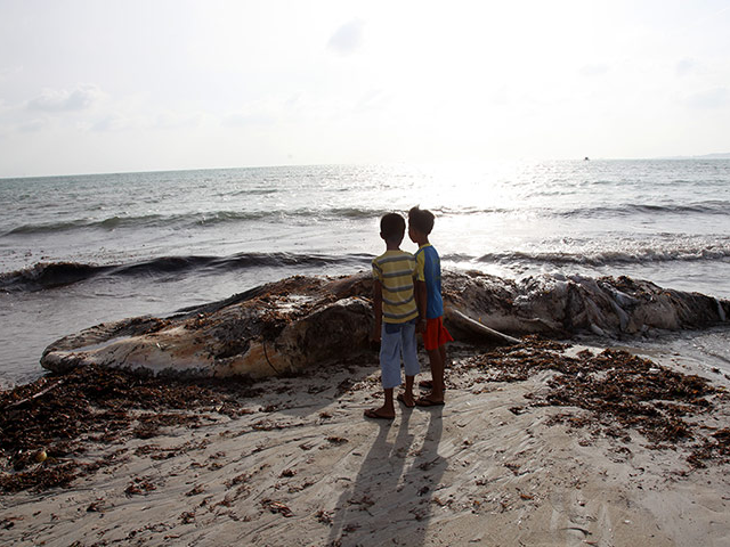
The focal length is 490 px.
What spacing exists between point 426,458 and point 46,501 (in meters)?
2.31

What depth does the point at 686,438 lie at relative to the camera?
3330 mm

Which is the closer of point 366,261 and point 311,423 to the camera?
point 311,423

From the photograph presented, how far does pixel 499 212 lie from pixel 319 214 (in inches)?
332

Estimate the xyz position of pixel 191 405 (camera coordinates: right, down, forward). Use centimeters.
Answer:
(-150, 114, 429)

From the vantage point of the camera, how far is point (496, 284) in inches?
256

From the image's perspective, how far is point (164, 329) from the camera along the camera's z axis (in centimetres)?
552

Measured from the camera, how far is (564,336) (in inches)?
231

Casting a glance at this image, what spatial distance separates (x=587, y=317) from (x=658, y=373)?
1.67 metres

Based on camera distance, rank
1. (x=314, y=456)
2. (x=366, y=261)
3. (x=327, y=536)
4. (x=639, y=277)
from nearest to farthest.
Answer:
(x=327, y=536) < (x=314, y=456) < (x=639, y=277) < (x=366, y=261)

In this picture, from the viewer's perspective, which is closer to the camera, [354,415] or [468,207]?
[354,415]

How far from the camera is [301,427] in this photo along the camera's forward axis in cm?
377

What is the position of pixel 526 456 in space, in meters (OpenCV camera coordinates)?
(1.06, 1.20, 3.16)

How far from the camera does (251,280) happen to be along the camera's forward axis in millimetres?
10402

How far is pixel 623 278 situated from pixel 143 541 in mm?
6488

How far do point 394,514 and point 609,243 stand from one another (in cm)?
1283

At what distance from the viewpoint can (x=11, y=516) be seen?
285cm

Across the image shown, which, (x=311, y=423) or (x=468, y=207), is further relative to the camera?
(x=468, y=207)

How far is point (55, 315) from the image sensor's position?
794 cm

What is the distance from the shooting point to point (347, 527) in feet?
8.42

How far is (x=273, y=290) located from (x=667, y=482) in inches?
195

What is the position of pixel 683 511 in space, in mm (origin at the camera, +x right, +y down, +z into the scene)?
(1719, 1282, 2563)

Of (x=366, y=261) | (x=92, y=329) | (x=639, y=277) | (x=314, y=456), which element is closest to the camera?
(x=314, y=456)
